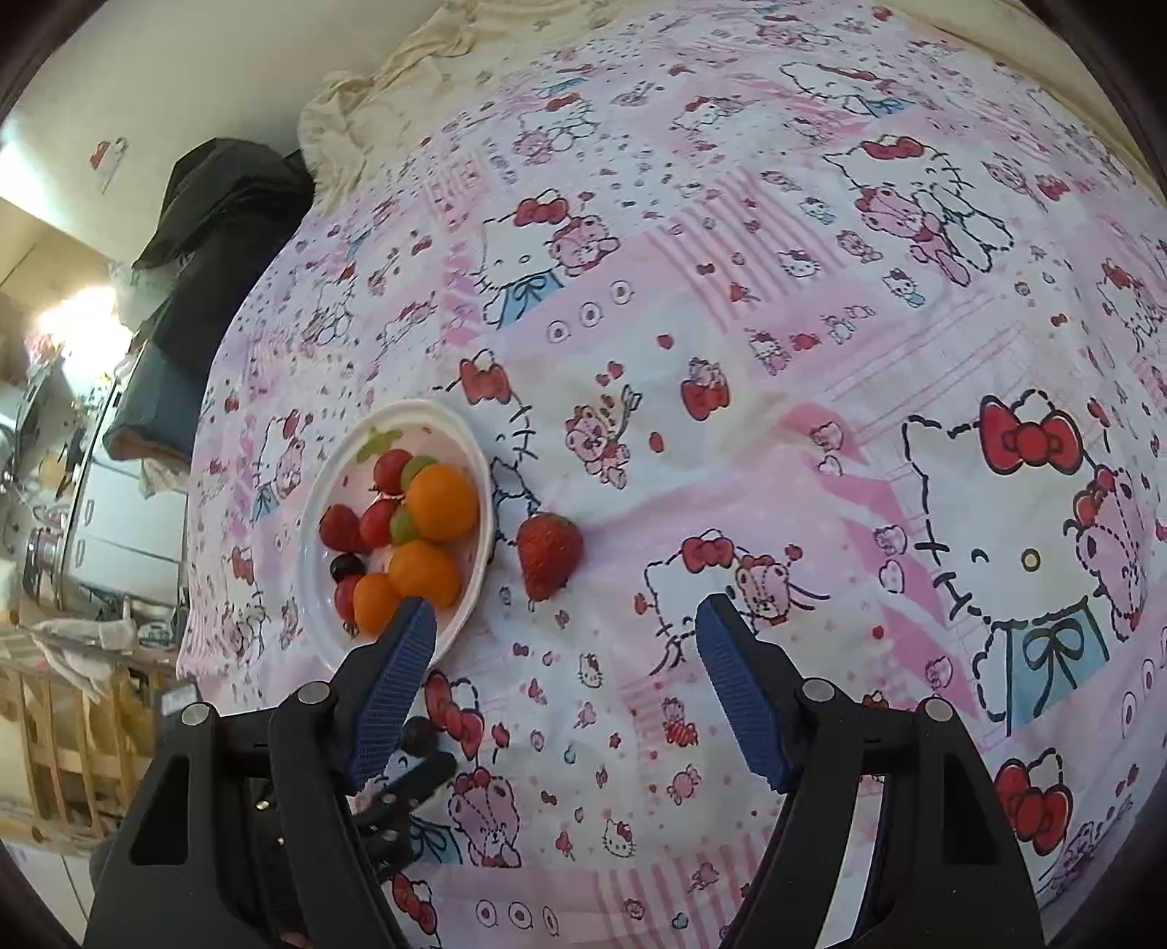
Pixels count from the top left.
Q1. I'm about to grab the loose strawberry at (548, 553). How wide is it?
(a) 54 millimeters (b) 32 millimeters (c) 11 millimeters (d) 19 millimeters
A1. b

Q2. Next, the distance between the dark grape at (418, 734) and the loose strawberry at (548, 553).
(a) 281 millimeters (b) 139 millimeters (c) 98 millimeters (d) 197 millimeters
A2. b

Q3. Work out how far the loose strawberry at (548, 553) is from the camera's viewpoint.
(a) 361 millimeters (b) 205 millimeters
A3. b

